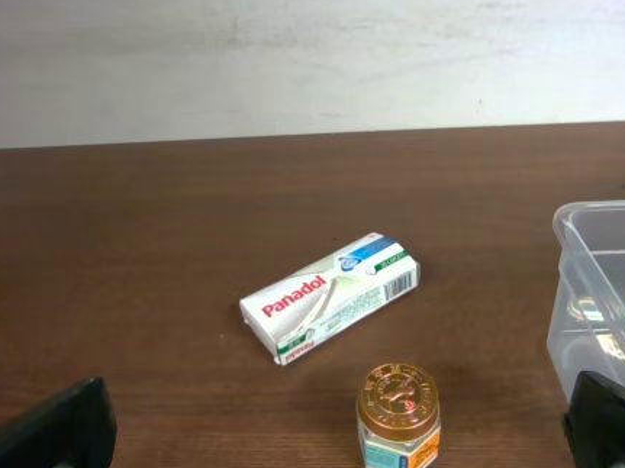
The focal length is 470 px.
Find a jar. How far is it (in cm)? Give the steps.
Position in the image: (396, 399)
Opposite edges: (358, 423), (440, 423)
Size in pixels = 440 - 358 = 82 px
True size ≈ 3.8 cm
Depth = focal length · true size / size in pixels = 470 · 3.8 / 82 = 21.8 cm
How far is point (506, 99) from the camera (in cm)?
59.6
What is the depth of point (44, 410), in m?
0.077
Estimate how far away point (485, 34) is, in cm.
55.2
